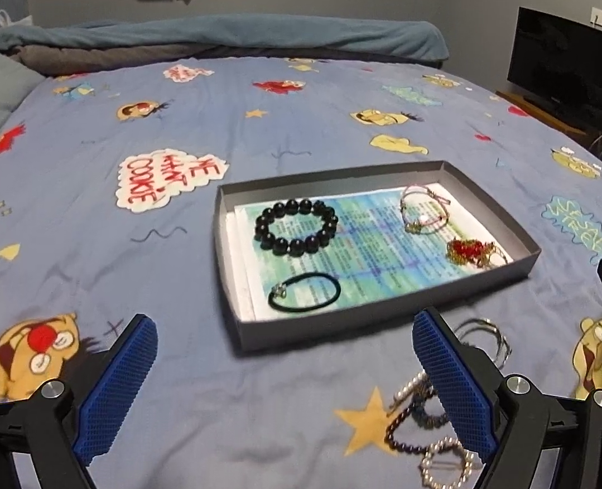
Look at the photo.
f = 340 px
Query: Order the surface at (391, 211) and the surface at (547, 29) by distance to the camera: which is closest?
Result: the surface at (391, 211)
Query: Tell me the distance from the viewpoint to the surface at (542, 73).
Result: 124.3 centimeters
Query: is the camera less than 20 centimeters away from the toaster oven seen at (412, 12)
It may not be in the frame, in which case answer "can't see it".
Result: can't see it
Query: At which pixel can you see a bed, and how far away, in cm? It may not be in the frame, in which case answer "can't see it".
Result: (63, 201), 35.5 centimeters
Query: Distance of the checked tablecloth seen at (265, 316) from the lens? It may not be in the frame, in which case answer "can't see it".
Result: can't see it
